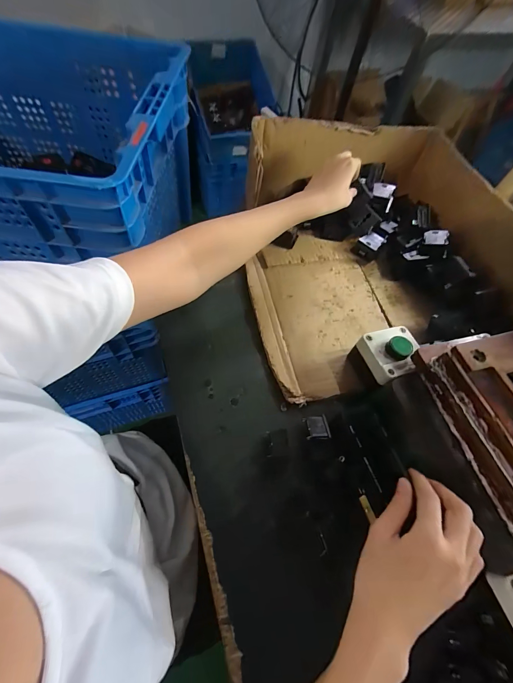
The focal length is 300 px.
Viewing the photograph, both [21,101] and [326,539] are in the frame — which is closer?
[326,539]

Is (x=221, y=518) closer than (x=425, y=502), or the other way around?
(x=425, y=502)

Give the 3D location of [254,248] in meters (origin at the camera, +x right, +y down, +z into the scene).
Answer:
(-0.005, -0.116, 0.385)

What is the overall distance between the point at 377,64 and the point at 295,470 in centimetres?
145.3

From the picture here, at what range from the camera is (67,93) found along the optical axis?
53.6 cm

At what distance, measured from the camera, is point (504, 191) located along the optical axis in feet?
1.65

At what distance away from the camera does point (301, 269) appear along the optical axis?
49.6 cm

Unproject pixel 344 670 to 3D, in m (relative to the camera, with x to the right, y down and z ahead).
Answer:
(0.066, 0.252, 0.214)

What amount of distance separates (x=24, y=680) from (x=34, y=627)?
0.02 meters

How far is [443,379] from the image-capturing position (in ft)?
1.10

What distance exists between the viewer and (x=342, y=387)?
40.5 cm

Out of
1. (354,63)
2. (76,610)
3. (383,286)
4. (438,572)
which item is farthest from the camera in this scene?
(354,63)

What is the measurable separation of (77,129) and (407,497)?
0.81m

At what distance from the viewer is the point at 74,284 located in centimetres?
20.5

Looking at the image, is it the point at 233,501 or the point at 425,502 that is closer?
the point at 425,502

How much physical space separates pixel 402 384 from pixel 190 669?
3.213ft

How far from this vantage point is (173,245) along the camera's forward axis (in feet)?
1.00

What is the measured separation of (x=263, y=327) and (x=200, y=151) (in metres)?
1.21

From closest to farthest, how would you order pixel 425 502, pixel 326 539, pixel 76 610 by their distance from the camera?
pixel 76 610 → pixel 425 502 → pixel 326 539

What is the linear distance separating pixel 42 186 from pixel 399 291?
50.8cm

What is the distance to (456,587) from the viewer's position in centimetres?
22.4

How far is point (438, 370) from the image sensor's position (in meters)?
0.34

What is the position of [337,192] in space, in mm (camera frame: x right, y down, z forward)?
(108, -202, 427)
